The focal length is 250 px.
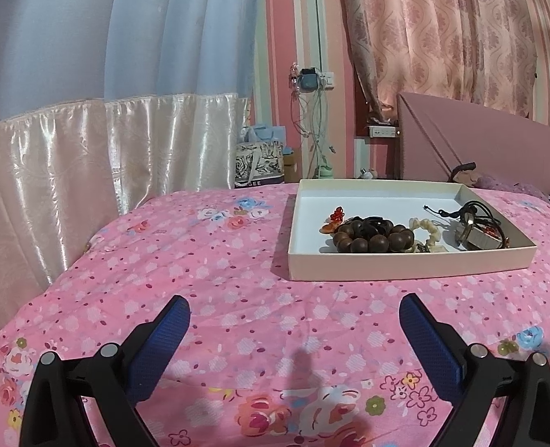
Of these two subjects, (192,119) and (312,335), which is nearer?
(312,335)

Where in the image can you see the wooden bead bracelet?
(372, 238)

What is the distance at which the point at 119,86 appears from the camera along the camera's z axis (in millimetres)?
379

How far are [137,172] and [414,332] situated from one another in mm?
567

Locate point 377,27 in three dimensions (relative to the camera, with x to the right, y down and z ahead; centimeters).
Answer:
(50.9, -103.2, 95.4)

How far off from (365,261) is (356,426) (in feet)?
0.504

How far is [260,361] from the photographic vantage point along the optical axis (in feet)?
0.563

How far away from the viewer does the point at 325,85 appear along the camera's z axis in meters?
1.157

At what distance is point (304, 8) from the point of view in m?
0.986

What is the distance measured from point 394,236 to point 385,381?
0.156 m

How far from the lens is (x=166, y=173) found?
62.4 cm

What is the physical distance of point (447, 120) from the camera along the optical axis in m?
1.061

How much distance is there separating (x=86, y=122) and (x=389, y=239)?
0.453 meters

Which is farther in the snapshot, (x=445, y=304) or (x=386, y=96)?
(x=386, y=96)

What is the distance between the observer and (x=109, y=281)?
9.85 inches

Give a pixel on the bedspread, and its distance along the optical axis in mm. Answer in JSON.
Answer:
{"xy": [219, 277], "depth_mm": 270}

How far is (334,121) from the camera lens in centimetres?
124.7

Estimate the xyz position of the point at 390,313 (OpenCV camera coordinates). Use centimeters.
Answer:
(10.1, 8.0, 19.9)

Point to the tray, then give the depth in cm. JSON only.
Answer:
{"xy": [413, 260], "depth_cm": 22.5}

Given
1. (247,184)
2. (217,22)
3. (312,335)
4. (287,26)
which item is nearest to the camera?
(312,335)
